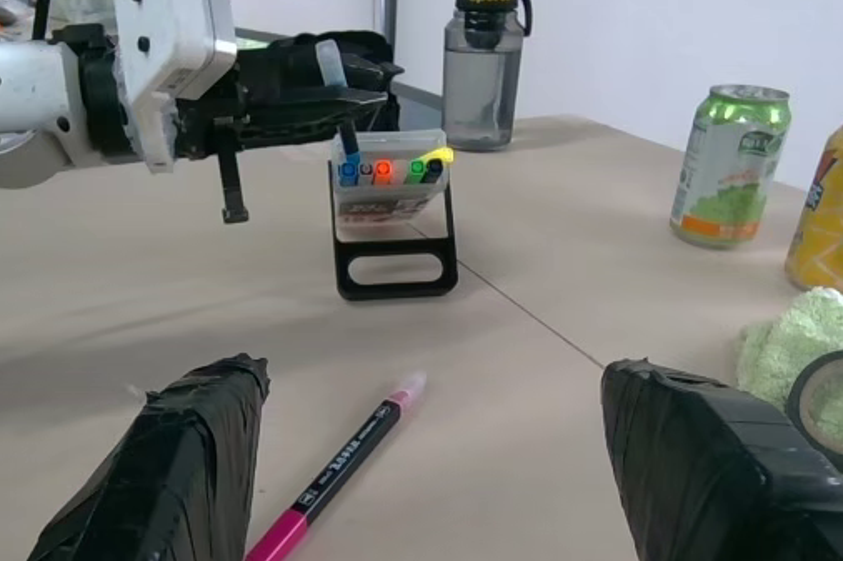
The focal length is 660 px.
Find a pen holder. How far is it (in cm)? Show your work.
Location: (379, 195)
Endpoints: (386, 133), (398, 296)
Size in pixels = √((398 - 386)² + (296 - 133)²) = 163 px
Physical size ≈ 10.4 cm
Depth = focal length · physical size / size in pixels = 660 · 10.4 / 163 = 42.1 cm
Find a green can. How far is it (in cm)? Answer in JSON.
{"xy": [742, 124], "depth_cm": 43.8}
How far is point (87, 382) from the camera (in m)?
0.339
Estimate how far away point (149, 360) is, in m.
0.356
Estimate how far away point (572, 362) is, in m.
0.350
